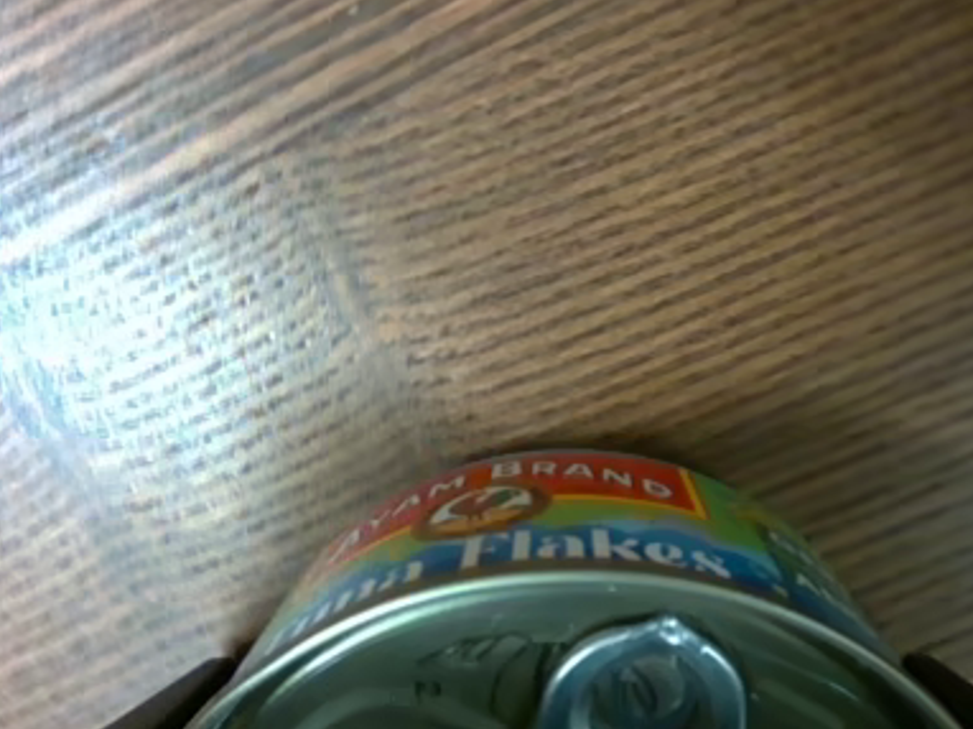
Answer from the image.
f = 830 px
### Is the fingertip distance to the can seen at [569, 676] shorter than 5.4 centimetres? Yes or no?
yes

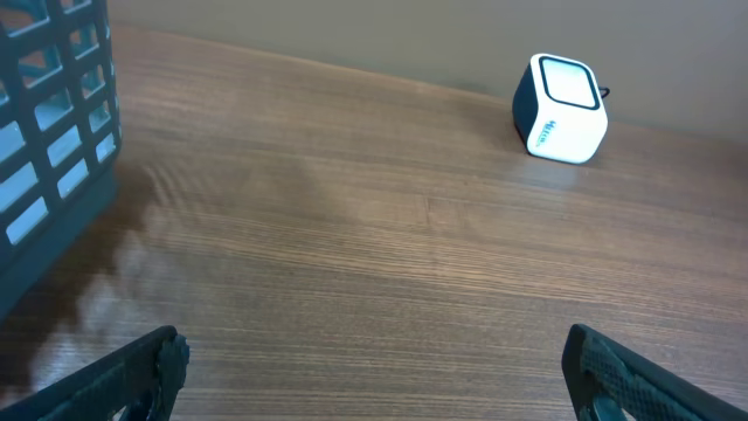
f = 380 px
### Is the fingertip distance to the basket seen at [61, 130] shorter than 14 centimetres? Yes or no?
no

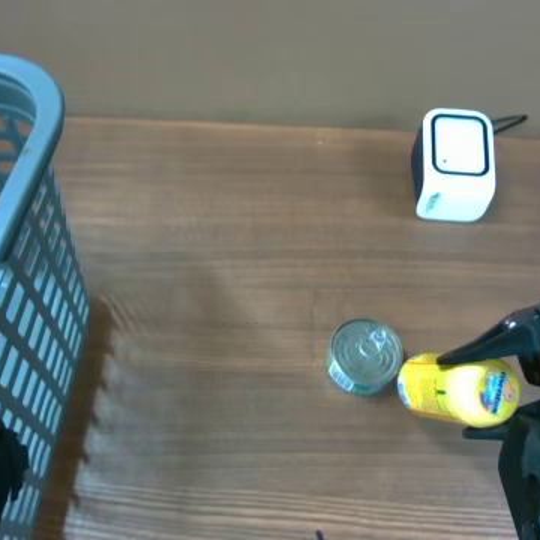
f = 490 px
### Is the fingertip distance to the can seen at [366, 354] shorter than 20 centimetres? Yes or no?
no

